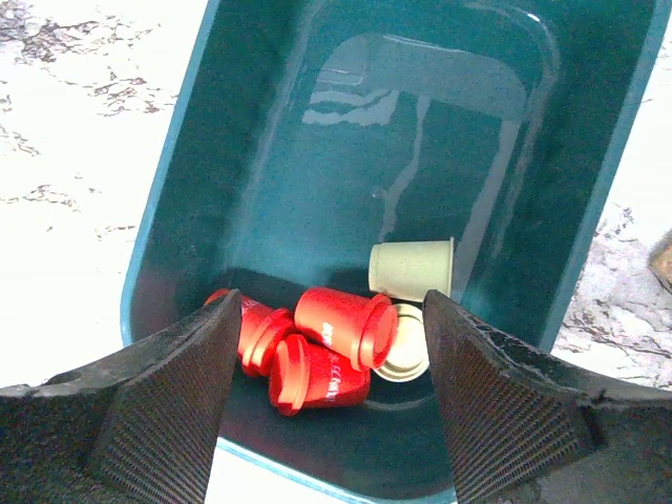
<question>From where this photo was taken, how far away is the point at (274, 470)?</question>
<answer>It's about 15.9 centimeters away.</answer>
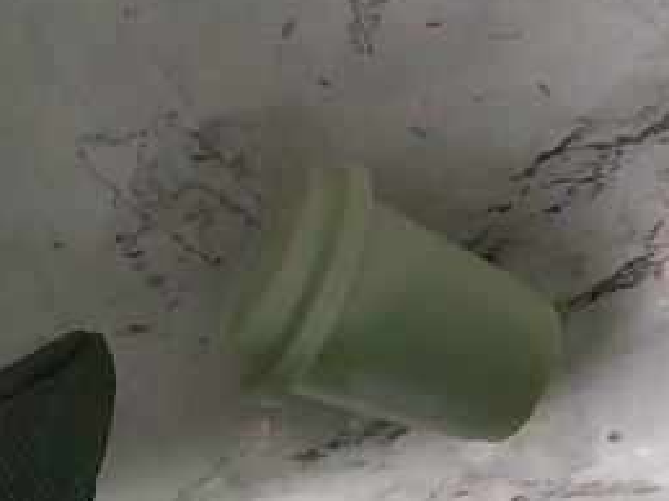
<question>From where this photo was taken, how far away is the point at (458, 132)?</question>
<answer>It's about 15.6 centimeters away.</answer>
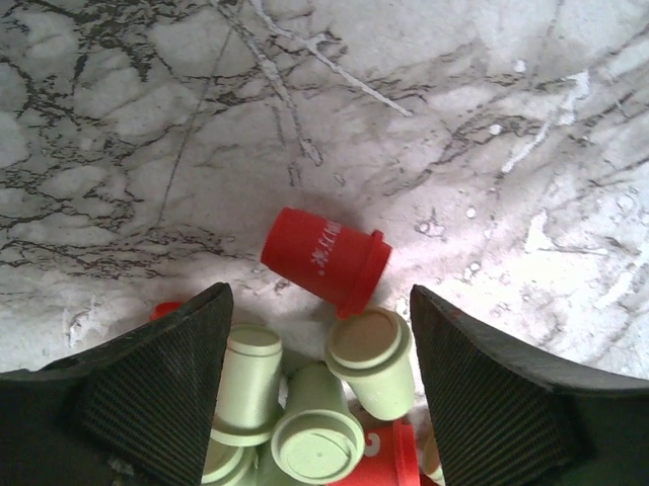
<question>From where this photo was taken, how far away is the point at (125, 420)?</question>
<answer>It's about 7.1 centimeters away.</answer>
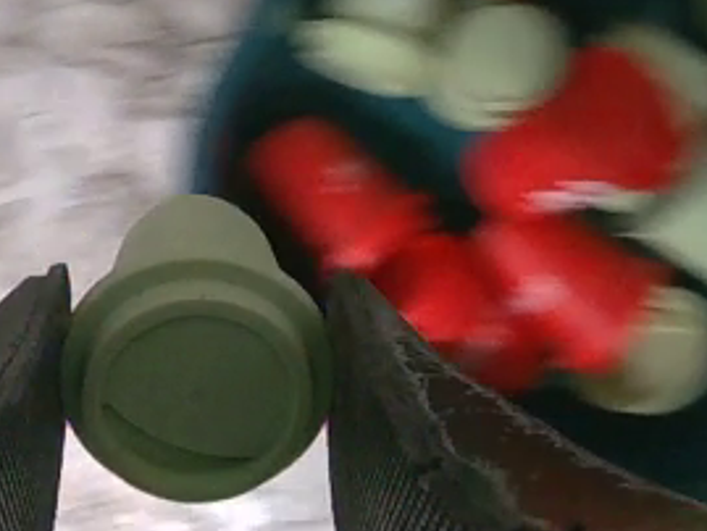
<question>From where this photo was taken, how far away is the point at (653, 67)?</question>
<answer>It's about 24.9 centimeters away.</answer>
